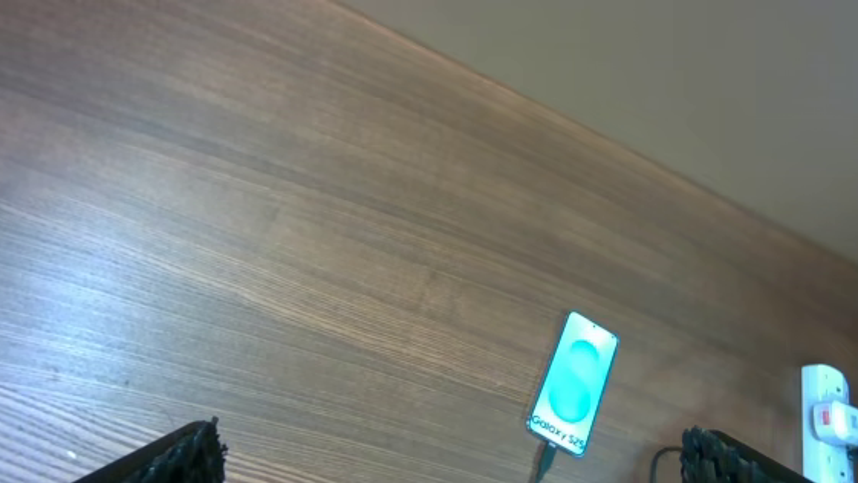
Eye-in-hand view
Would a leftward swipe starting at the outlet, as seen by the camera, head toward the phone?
yes
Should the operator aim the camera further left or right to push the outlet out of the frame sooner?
left
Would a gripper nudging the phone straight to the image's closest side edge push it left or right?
right
